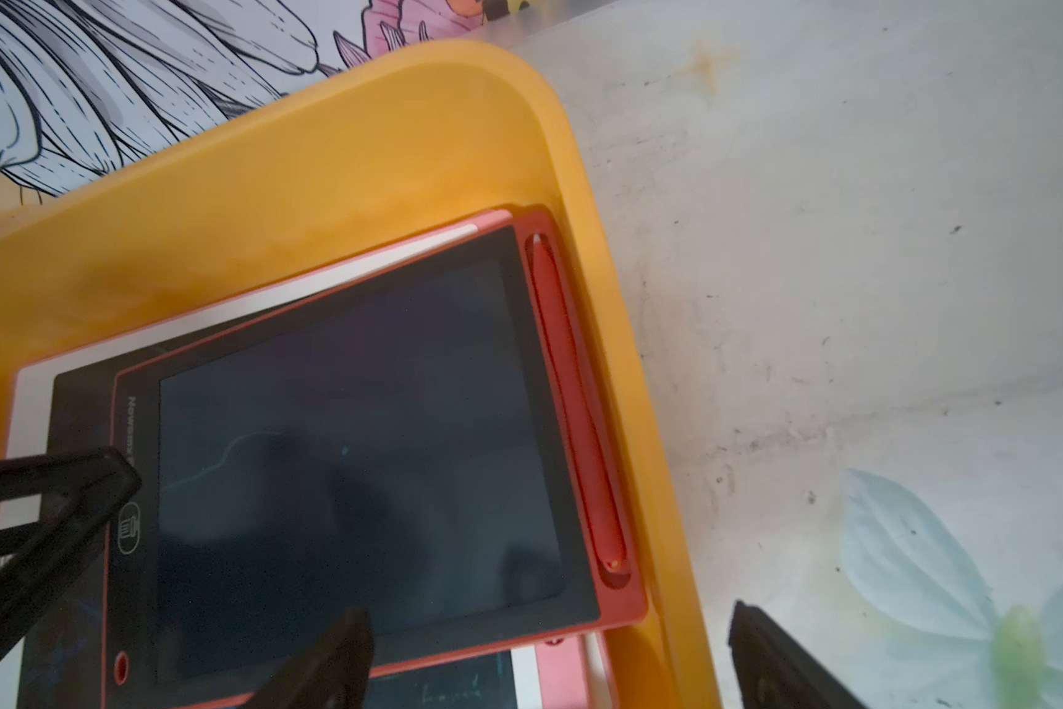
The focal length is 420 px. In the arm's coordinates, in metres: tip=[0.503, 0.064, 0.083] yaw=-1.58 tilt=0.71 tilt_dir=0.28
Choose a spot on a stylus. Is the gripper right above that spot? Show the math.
Stylus: pixel (547, 282)
Spot straight below the gripper: (584, 583)
Offset right in the image ≈ -0.013 m
Offset up in the image ≈ 0.099 m
Image right, in the arm's axes = (cos(yaw), sin(yaw)) = (cos(-1.58), sin(-1.58)) = (-0.009, -1.000)
Image up, in the arm's axes = (-sin(yaw), cos(yaw)) = (1.000, -0.009)
Move = offset right * image right + offset up * image up = -0.013 * (-0.009, -1.000) + 0.099 * (1.000, -0.009) = (0.099, 0.012) m
New position = tip + move = (0.503, 0.064) + (0.099, 0.012) = (0.602, 0.076) m
Distance to move = sqrt(0.099^2 + 0.012^2) = 0.100 m
Lined up (within 0.02 m)? 0.100 >= 0.02, so no
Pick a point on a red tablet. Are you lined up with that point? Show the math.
Red tablet: pixel (371, 452)
Spot straight below the gripper: (584, 583)
Offset right in the image ≈ -0.085 m
Offset up in the image ≈ 0.040 m
Image right, in the arm's axes = (cos(yaw), sin(yaw)) = (cos(-1.58), sin(-1.58)) = (-0.009, -1.000)
Image up, in the arm's axes = (-sin(yaw), cos(yaw)) = (1.000, -0.009)
Move = offset right * image right + offset up * image up = -0.085 * (-0.009, -1.000) + 0.040 * (1.000, -0.009) = (0.041, 0.085) m
New position = tip + move = (0.503, 0.064) + (0.041, 0.085) = (0.544, 0.149) m
Distance to move = sqrt(0.041^2 + 0.085^2) = 0.094 m
Lined up (within 0.02 m)? 0.094 >= 0.02, so no
